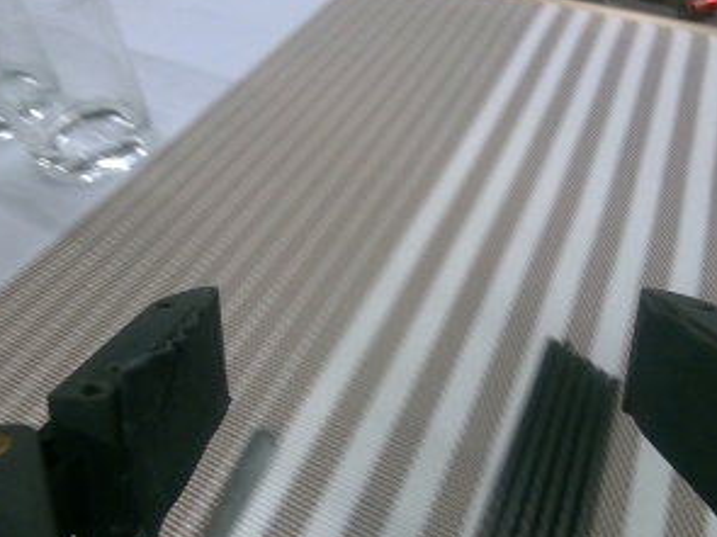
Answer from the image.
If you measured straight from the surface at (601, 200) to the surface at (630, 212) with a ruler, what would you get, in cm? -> 1.4 cm
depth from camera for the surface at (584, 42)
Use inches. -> Close to 13.7 in.
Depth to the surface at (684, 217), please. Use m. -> Maybe 0.242 m.
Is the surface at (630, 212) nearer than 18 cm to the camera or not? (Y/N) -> N
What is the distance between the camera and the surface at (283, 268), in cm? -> Close to 23.6 cm.
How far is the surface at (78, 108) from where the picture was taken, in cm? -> 25.8 cm or so.
